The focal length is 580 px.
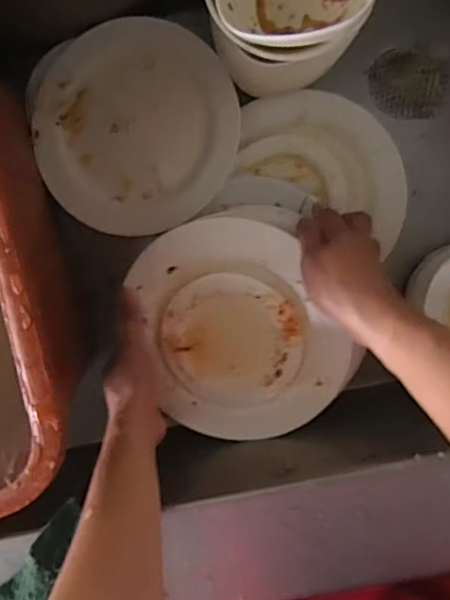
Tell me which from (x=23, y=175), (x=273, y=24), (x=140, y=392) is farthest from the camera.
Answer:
(x=23, y=175)

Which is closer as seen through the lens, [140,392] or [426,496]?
[426,496]

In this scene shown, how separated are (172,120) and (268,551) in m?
0.460

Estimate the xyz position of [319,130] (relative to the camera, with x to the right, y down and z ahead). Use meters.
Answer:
(0.110, -0.198, 0.670)

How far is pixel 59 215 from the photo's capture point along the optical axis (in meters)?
0.681

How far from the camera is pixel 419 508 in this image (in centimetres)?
52.2

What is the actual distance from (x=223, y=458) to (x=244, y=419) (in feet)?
0.159

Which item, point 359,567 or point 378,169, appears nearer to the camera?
point 359,567

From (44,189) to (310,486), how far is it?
43.6 centimetres

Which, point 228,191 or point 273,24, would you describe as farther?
point 228,191

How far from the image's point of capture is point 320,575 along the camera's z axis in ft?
1.784

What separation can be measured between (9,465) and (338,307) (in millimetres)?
293

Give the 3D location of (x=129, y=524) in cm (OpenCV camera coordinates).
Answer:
(-7.6, 17.7, 46.6)

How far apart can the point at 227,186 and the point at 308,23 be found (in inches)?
7.91

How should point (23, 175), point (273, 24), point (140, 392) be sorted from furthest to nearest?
point (23, 175), point (140, 392), point (273, 24)

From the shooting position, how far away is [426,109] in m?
0.690

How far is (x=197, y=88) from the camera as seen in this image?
636mm

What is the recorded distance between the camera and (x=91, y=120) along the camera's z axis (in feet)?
2.173

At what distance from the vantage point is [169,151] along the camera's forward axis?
2.157 ft

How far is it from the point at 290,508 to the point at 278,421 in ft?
0.378

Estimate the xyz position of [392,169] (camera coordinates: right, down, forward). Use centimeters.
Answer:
(19.4, -15.2, 67.1)

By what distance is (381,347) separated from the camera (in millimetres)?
463

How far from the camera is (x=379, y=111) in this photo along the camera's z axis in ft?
2.235
